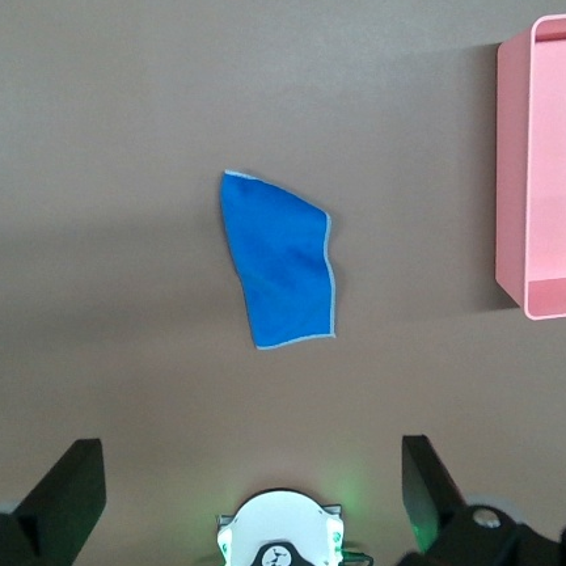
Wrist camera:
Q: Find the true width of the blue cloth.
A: 11.7 cm.
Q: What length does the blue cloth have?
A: 21.1 cm.
